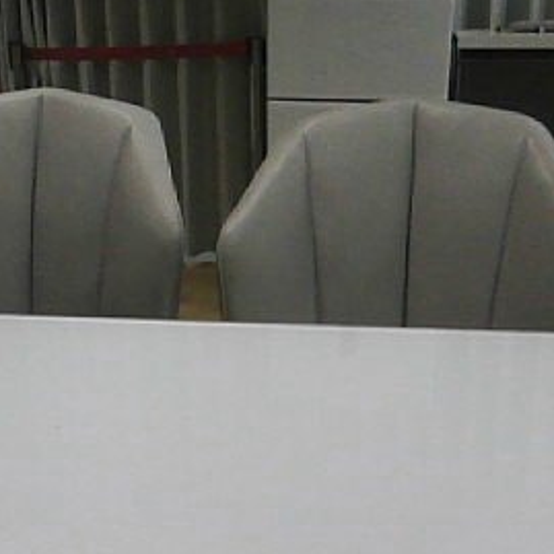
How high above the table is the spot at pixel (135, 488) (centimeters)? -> 0.0 centimetres
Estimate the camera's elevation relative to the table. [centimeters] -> 27.7 centimetres
